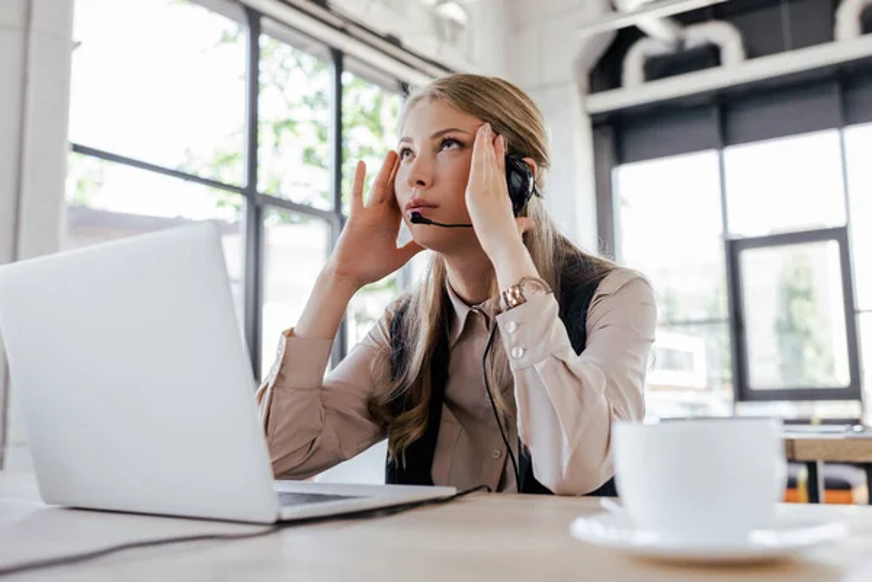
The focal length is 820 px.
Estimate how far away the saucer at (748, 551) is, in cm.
47.6
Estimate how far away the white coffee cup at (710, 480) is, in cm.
49.0
